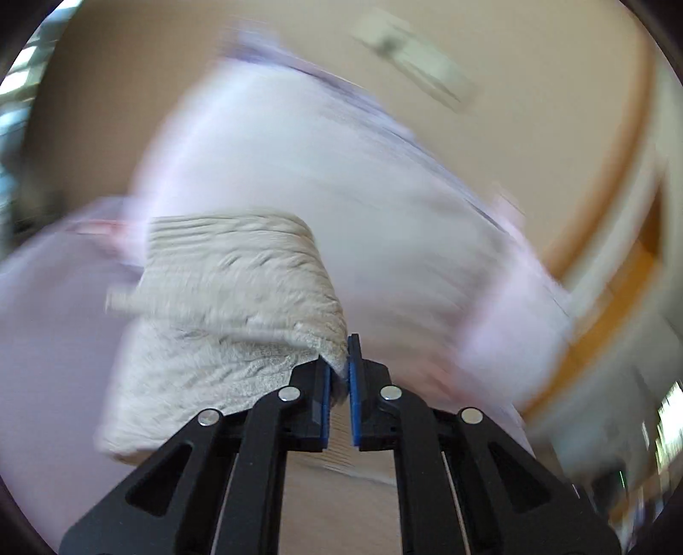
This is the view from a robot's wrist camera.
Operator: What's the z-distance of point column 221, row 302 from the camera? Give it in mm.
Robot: 119 mm
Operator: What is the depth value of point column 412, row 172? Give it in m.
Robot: 0.274 m
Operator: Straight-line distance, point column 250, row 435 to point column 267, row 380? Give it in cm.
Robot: 5.9 cm
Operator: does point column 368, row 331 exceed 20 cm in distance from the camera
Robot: yes
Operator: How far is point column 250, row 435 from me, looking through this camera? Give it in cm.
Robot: 5.7 cm
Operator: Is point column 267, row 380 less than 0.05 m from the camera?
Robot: no
